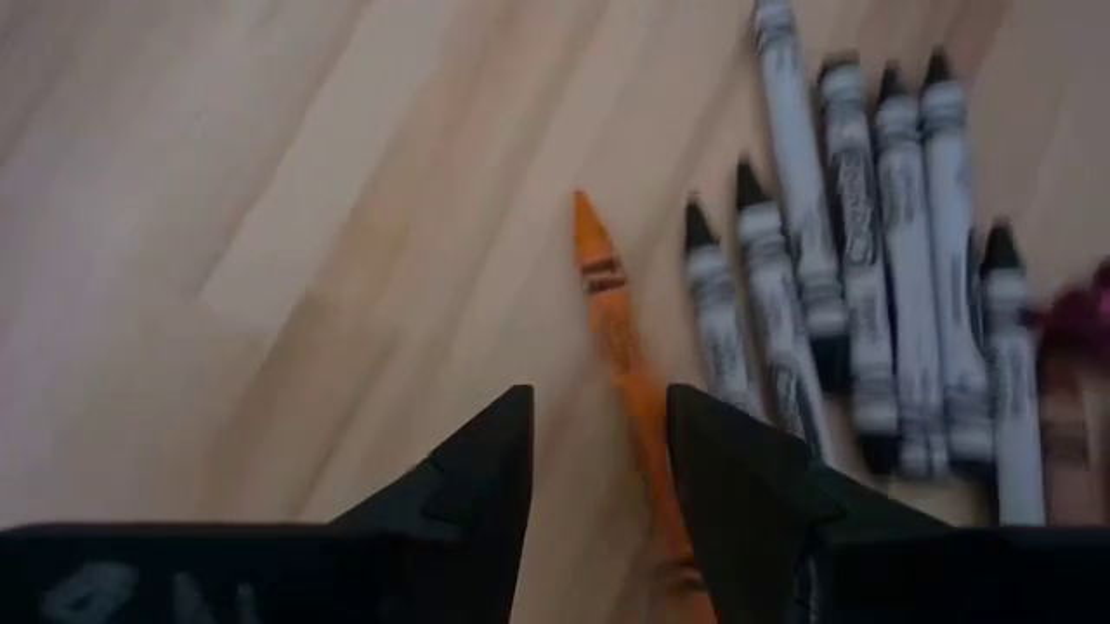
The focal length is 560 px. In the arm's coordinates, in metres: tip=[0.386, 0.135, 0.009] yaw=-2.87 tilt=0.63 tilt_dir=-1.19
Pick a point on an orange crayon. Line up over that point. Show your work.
Orange crayon: pixel (642, 390)
Spot straight below the gripper: (610, 418)
Offset right in the picture ~ 0.006 m
Offset up in the picture ~ 0.004 m
Picture right, in the arm's axes = (cos(yaw), sin(yaw)) = (cos(-2.87), sin(-2.87)) = (-0.963, -0.268)
Picture up, in the arm's axes = (-sin(yaw), cos(yaw)) = (0.268, -0.963)
Move = offset right * picture right + offset up * picture up = 0.006 * (-0.963, -0.268) + 0.004 * (0.268, -0.963) = (-0.005, -0.005) m
Goal = tip + move = (0.386, 0.135) + (-0.005, -0.005) = (0.381, 0.130) m
Length of the move = sqrt((-0.005)**2 + (-0.005)**2) = 0.007 m
Lined up before moving (within 0.02 m)? 0.007 < 0.02, so yes
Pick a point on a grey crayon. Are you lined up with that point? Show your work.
Grey crayon: pixel (923, 456)
Spot straight below the gripper: (610, 418)
Offset right in the picture ~ 0.059 m
Offset up in the picture ~ -0.009 m
Picture right, in the arm's axes = (cos(yaw), sin(yaw)) = (cos(-2.87), sin(-2.87)) = (-0.963, -0.268)
Picture up, in the arm's axes = (-sin(yaw), cos(yaw)) = (0.268, -0.963)
Move = offset right * picture right + offset up * picture up = 0.059 * (-0.963, -0.268) + (-0.009) * (0.268, -0.963) = (-0.059, -0.007) m
Goal = tip + move = (0.386, 0.135) + (-0.059, -0.007) = (0.327, 0.128) m
Length of the move = sqrt((-0.059)**2 + (-0.007)**2) = 0.059 m
Lined up (within 0.02 m)? 0.059 >= 0.02, so no
